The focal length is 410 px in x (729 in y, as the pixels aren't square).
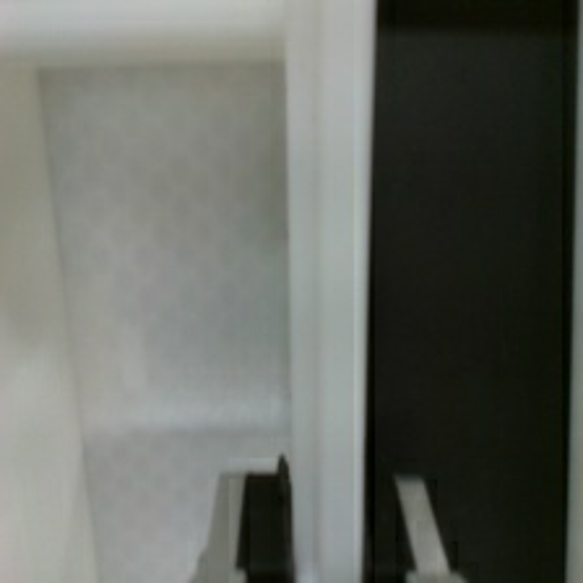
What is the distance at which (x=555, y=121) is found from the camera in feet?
0.505

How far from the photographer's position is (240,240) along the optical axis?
0.135m

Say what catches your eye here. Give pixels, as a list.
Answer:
- blurred cabinet (326, 261)

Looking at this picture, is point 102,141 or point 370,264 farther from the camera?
point 370,264

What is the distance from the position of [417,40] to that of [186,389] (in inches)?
4.38

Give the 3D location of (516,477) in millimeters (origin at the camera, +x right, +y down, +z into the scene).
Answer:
(85, 41, 158)

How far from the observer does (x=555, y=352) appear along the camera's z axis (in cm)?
15.6

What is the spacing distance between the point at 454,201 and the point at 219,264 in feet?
0.292

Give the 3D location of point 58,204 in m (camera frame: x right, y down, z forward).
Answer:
(-0.078, -0.015, 0.136)

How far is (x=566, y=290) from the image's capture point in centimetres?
15.6

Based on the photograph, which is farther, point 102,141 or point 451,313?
point 451,313

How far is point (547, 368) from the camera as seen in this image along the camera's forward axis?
15.7cm

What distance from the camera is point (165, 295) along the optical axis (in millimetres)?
137

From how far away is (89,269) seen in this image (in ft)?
0.450

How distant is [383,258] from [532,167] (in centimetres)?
5.8

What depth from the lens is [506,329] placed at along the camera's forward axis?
0.157m

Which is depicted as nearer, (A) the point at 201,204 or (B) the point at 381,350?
(A) the point at 201,204

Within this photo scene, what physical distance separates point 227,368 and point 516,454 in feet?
0.364
